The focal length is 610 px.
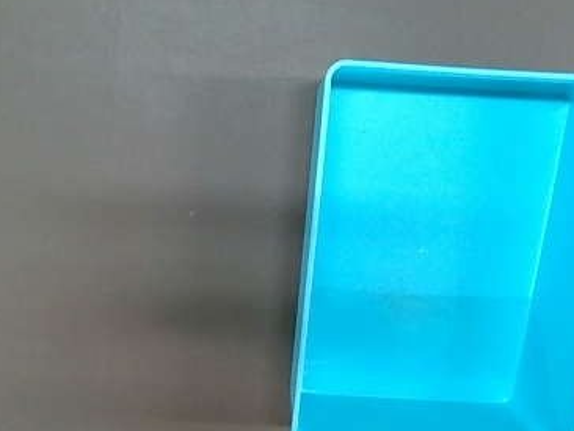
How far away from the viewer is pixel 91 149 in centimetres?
53.3

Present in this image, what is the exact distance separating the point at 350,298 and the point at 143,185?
220 millimetres

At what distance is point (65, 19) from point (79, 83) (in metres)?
0.054

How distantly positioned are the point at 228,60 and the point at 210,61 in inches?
0.59

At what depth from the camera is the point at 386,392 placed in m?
0.598

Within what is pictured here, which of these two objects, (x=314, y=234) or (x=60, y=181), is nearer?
(x=314, y=234)

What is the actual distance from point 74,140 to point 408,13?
30.8cm

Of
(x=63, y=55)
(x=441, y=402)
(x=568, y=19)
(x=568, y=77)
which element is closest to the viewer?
(x=568, y=77)

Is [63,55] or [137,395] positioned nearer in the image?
[63,55]

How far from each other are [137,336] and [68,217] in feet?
0.430

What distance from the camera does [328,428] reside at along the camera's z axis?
53.3 centimetres

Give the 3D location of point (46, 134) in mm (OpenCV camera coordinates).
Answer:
(-214, -73, 527)

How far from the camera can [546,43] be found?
553 mm

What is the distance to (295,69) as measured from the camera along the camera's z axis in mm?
537

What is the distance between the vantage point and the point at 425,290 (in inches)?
23.02

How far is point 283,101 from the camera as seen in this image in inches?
21.30

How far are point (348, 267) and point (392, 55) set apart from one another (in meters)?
0.190

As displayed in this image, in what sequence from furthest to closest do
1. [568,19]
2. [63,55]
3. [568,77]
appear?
[568,19] > [63,55] > [568,77]

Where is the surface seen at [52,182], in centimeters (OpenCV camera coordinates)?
(-21.3, -3.0, 53.4)

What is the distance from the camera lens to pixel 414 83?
0.539 m

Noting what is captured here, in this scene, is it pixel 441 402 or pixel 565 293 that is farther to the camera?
pixel 441 402

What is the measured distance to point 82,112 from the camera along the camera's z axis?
0.527m

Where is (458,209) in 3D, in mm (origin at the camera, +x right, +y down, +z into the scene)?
(154, -5, 573)
